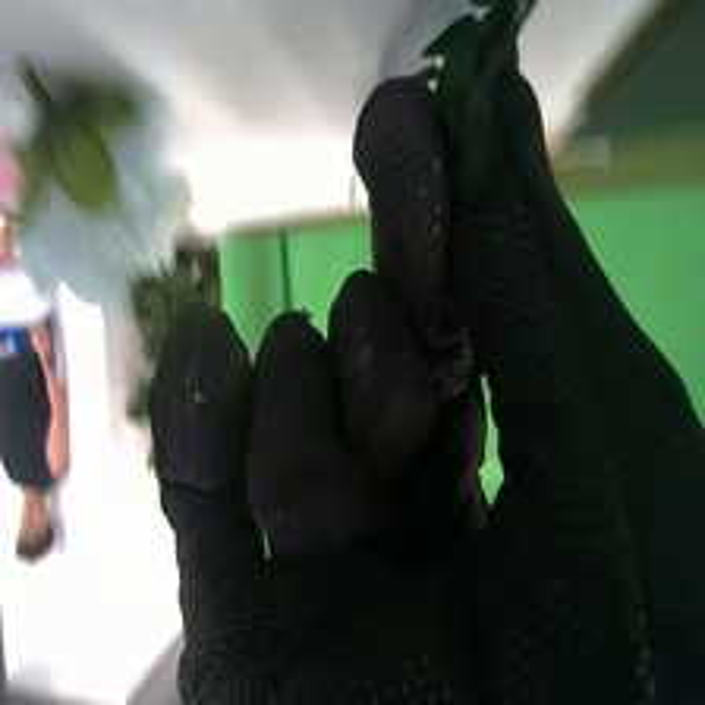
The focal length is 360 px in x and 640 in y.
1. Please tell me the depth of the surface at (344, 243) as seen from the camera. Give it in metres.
~1.17 m
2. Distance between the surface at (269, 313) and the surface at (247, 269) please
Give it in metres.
~0.12 m
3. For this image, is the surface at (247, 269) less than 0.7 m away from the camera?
no
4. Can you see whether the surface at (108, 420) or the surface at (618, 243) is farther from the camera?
the surface at (108, 420)
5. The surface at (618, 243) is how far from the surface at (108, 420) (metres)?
~3.11 m
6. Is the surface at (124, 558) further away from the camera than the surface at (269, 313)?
yes
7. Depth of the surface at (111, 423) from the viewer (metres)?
~2.67 m
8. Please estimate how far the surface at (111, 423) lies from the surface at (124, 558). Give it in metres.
~0.64 m
